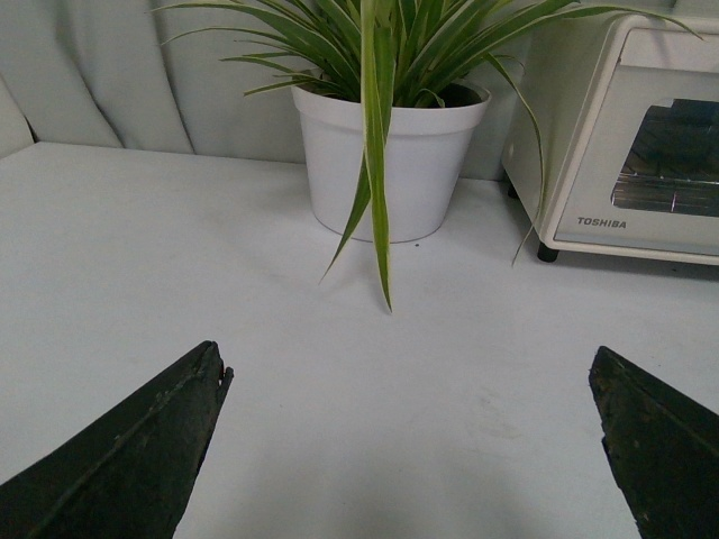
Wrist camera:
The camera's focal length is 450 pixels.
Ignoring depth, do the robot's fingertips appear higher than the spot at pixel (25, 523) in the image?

Yes.

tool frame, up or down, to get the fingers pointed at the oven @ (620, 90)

You'd move up.

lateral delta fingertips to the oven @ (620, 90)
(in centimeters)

I'd say 17.4 centimeters right.

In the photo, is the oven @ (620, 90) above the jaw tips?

Yes.

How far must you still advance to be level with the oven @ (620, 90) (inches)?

10.1 inches more.

